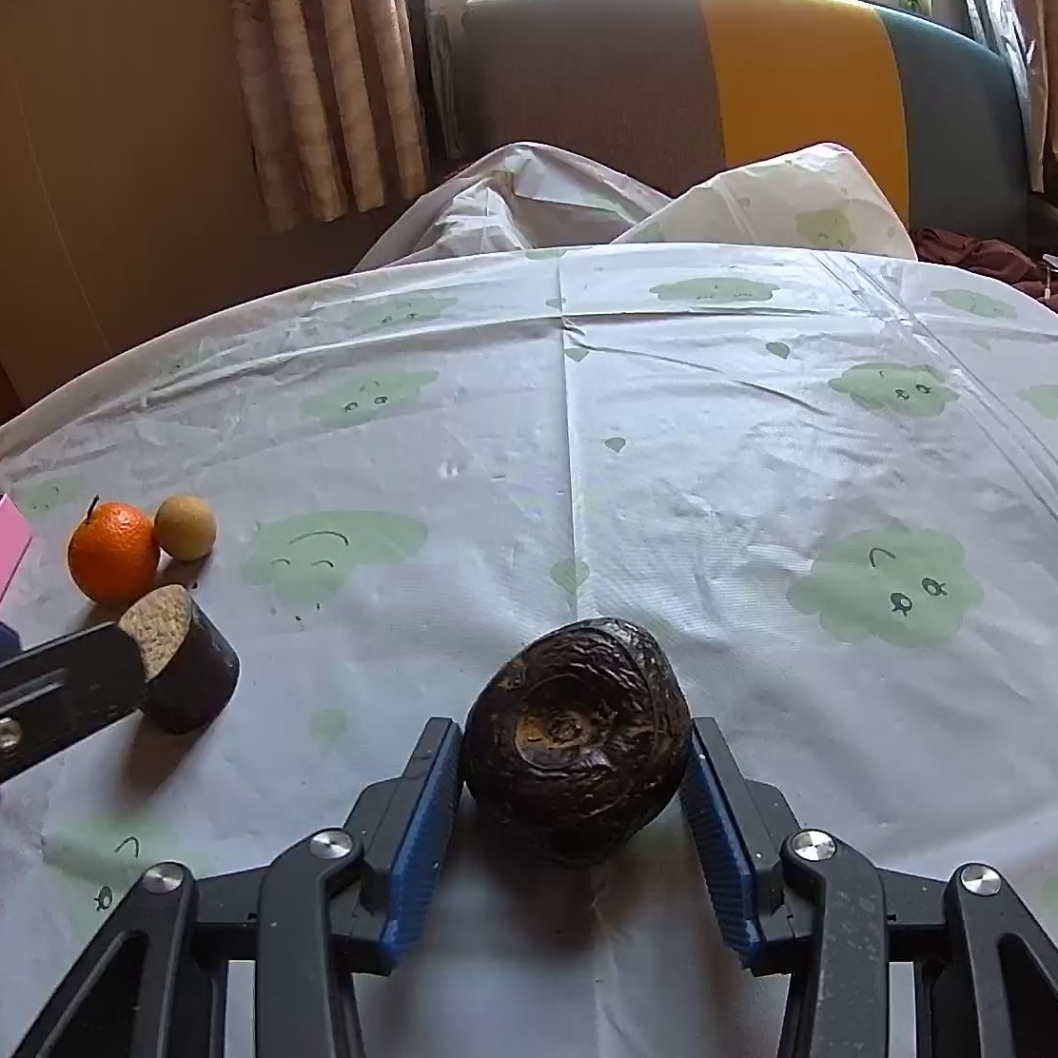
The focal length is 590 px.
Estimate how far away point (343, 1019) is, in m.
0.046
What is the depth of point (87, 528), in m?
0.157
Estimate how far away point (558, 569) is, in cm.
16.4
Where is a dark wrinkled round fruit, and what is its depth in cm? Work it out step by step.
Pixel: (577, 739)
Opposite edges: (492, 816), (670, 664)
Apparent size = sqrt((670 - 492)^2 + (816 - 664)^2) = 234 px
True size: about 4.3 cm
Distance from the camera = focal length * true size / apparent size = 590 * 4.3 / 234 = 10.8 cm
